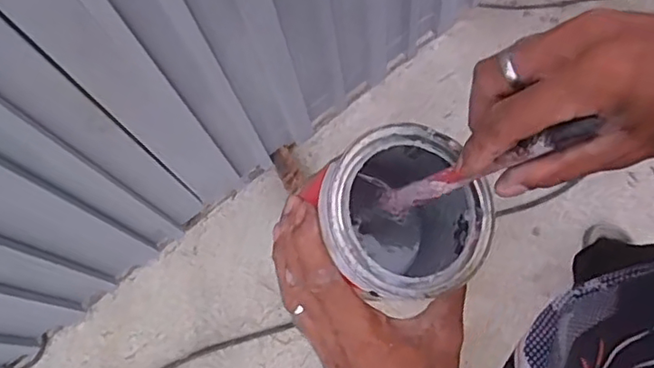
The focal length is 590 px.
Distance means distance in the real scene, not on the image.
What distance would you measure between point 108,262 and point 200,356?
0.304 m

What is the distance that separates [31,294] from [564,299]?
1026mm

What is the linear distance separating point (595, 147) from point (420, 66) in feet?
4.415

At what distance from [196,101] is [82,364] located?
76.4 centimetres

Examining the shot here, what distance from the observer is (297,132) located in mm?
1375

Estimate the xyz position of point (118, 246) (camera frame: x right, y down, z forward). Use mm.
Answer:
(-433, 131, 1229)

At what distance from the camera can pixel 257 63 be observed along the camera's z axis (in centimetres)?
105.8

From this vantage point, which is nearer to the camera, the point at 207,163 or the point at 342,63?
the point at 207,163

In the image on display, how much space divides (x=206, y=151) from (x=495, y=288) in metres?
0.738

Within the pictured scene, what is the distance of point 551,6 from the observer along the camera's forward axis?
61.59 inches

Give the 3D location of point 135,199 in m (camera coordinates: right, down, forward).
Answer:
(-0.369, 0.031, 1.141)

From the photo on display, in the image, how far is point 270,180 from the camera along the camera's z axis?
59.09 inches

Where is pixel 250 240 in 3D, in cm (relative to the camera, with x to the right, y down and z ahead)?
(-19.1, 14.1, 148.0)

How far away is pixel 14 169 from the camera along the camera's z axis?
845 mm

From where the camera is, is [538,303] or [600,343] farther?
[538,303]

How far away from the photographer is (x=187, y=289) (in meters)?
1.400

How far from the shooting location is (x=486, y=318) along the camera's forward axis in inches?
53.73

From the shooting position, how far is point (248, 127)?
1.199 m

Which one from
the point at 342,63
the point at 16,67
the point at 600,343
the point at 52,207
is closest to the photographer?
the point at 600,343

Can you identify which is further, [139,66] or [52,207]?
[52,207]

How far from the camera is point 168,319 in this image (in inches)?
55.08

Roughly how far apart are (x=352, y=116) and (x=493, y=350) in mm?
664

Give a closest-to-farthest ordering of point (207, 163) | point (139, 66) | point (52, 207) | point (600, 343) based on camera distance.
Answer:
point (600, 343) < point (139, 66) < point (52, 207) < point (207, 163)
